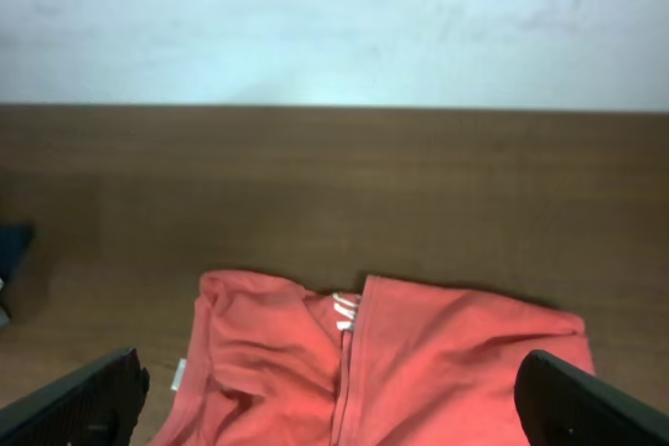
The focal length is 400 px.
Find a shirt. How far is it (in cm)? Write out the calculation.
Location: (395, 359)
Opposite edges: (187, 358), (590, 358)
Span in pixels = 590 - 187 = 403 px
Real span ≈ 41.4 cm
Depth = focal length × real span / span in pixels = 400 × 41.4 / 403 = 41.1 cm
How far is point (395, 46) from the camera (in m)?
0.519
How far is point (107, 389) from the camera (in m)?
0.080
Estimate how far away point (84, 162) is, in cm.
63.9
